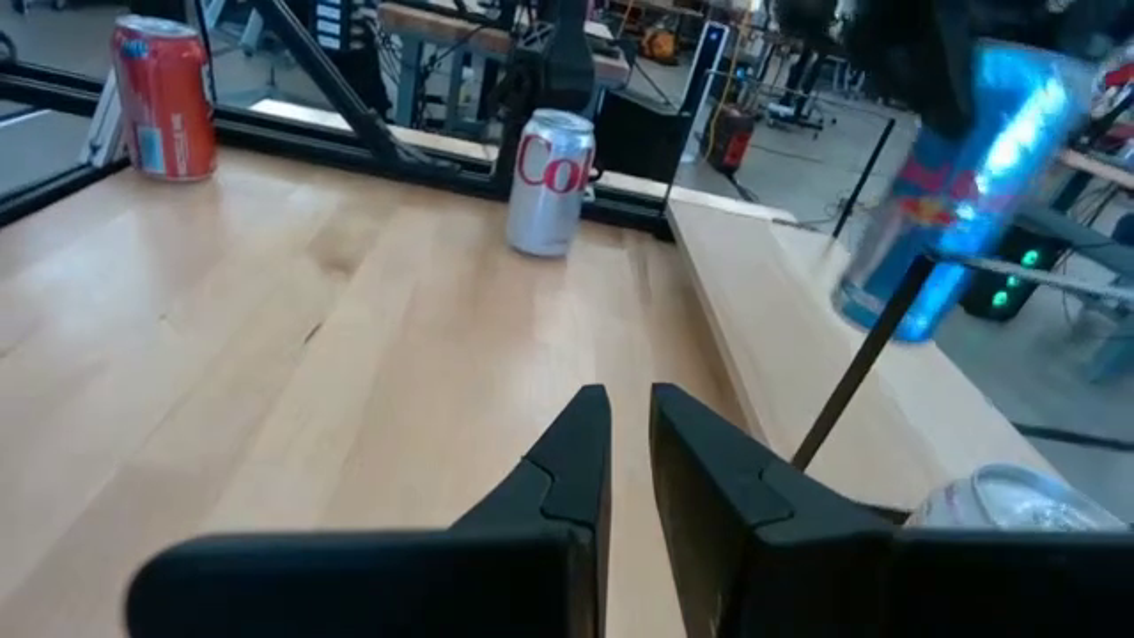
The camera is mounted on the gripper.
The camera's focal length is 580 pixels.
Prompt: Quick check: width of the silver can at pixel (553,178), in millimeters? No need to be exact.
Response: 64

Prompt: Measure the silver can at pixel (553,178) to the red can at pixel (160,54), straight line. Use millimeters. No need to be exact.
Response: 324

Prompt: Please, the length of the silver can at pixel (553,178), in millimeters? No need to be exact.
Response: 127

Prompt: camera to the silver can at pixel (553,178) distance pls
Use millimeters. No need to be exact.
Response: 499

